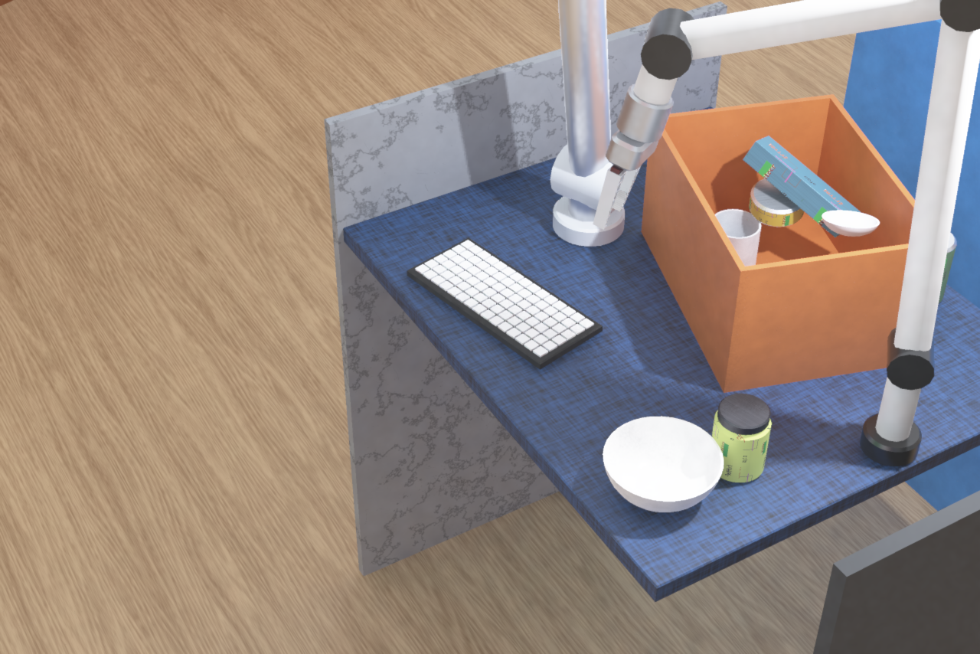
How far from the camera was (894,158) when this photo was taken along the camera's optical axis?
2.903 meters

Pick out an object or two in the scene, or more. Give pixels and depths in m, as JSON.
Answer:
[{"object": "box", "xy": [795, 181], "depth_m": 2.267}, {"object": "bowl", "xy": [662, 463], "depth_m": 2.037}]

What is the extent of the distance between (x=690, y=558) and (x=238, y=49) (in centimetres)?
311.4

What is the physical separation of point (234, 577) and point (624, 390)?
1169 millimetres

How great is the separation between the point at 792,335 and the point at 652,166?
38.8 cm

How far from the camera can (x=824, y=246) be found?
242.0 cm

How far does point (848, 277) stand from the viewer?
6.781 feet

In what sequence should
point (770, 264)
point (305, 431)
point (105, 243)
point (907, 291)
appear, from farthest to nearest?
point (105, 243)
point (305, 431)
point (770, 264)
point (907, 291)

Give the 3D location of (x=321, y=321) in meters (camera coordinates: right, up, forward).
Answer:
(-0.406, 0.014, 3.617)

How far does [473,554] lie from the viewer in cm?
305.1

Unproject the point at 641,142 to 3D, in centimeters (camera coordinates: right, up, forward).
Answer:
(18.4, 22.5, 182.7)

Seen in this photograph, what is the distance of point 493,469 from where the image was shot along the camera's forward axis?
302.8 cm

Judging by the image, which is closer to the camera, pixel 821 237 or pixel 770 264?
pixel 770 264

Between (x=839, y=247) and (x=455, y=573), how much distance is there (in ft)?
3.517

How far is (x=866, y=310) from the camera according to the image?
2.115 meters

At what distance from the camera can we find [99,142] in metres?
4.215

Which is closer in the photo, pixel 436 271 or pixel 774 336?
pixel 774 336

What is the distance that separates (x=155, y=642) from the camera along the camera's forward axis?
2.876 m
